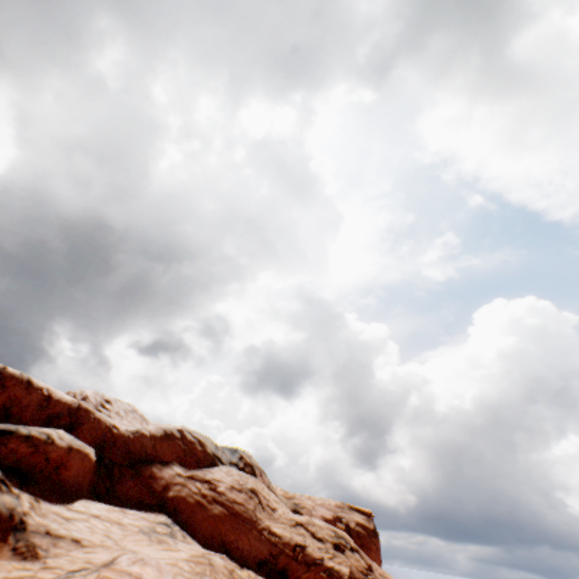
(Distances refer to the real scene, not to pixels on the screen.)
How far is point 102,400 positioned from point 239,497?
52.2 feet

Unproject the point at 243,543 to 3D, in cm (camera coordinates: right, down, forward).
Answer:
(-285, 1501, 2725)

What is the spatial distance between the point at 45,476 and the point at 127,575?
9.87 meters

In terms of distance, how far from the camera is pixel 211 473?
3142 centimetres

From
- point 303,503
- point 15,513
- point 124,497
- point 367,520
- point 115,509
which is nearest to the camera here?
point 15,513

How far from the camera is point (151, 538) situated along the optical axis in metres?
21.6

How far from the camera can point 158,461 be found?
30.2 m

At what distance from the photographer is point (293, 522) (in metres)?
31.8

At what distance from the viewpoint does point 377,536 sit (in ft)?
137

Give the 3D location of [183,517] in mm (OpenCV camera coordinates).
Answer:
(-6381, 13471, 26932)

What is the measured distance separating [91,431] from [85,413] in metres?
1.25

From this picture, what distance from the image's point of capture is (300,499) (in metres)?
39.3

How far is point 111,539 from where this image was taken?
794 inches

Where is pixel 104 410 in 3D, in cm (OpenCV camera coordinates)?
(-1545, 1003, 3719)

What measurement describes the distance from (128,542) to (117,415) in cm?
1901

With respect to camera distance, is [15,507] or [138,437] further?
[138,437]

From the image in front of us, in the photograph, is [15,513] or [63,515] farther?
[63,515]

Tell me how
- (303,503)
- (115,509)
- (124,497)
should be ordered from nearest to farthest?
(115,509) < (124,497) < (303,503)

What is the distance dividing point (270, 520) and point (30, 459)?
1547cm

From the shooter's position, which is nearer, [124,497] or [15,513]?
[15,513]

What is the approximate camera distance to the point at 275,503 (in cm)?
3286

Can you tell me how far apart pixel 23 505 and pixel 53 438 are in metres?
4.64

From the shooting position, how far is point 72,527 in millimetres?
19795
